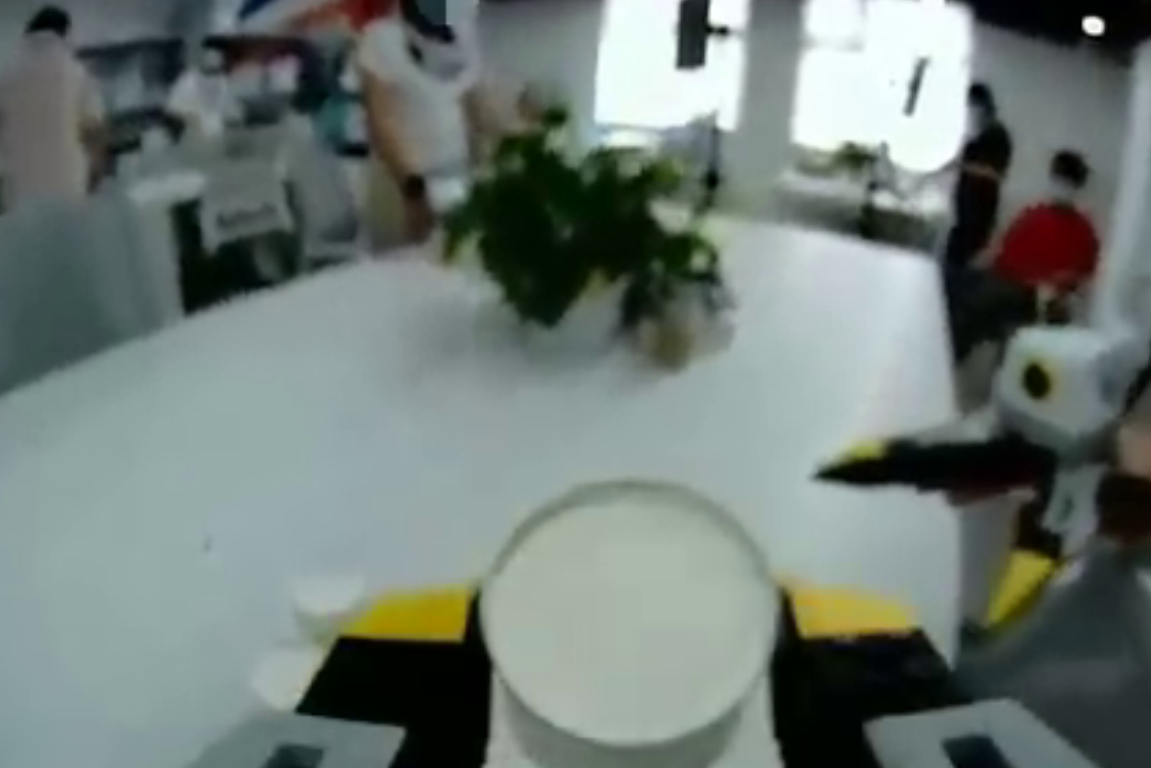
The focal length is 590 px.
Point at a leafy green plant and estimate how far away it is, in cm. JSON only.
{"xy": [557, 224], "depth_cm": 71.1}
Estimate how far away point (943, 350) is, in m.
0.976
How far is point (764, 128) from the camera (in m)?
4.891
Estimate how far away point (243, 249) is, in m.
2.379
